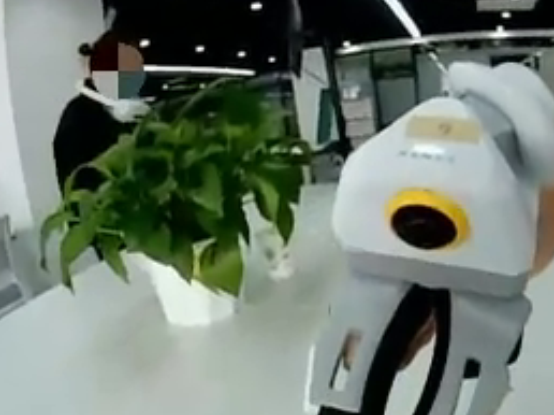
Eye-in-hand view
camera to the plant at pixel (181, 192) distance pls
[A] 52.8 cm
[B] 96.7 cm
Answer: [A] 52.8 cm
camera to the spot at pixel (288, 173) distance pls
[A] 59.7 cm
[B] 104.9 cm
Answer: [A] 59.7 cm
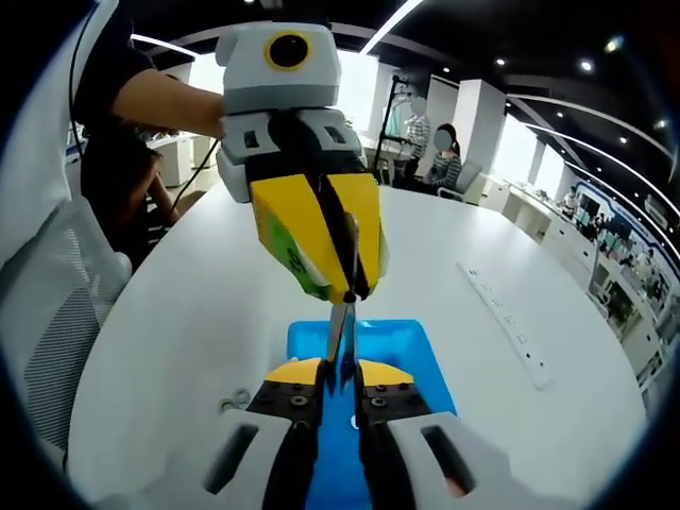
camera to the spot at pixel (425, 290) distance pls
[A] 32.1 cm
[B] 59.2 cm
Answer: [A] 32.1 cm
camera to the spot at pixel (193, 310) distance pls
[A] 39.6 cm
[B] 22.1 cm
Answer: [B] 22.1 cm
